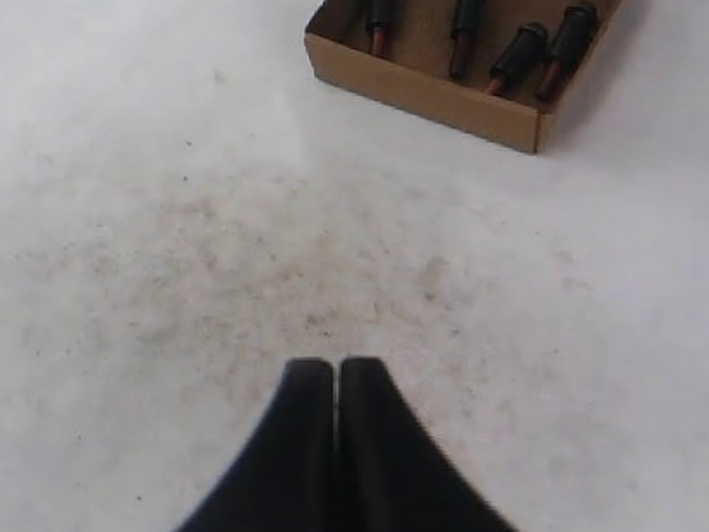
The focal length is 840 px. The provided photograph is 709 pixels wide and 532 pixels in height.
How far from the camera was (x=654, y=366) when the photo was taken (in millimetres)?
424

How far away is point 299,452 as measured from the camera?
3.61 inches

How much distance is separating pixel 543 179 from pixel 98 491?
0.287m

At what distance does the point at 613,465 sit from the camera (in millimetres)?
404

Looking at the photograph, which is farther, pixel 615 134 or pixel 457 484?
pixel 615 134

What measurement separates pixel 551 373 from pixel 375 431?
34.6cm

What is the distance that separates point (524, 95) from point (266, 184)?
16.5 centimetres

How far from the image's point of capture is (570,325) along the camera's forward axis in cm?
43.8

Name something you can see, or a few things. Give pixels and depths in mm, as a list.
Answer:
- white cloth [43, 157]: 527 mm

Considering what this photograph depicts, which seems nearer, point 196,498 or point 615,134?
point 196,498

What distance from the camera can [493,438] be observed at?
416mm

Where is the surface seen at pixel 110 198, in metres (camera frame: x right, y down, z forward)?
(-0.148, -0.041, 0.507)

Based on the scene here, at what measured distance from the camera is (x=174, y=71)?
54.9 centimetres

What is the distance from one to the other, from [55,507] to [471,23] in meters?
0.360

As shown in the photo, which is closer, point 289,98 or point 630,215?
point 630,215

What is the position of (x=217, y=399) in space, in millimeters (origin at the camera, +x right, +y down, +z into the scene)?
(-71, 68, 440)

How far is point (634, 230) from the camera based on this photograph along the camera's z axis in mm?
459

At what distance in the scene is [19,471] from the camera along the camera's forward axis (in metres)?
0.434
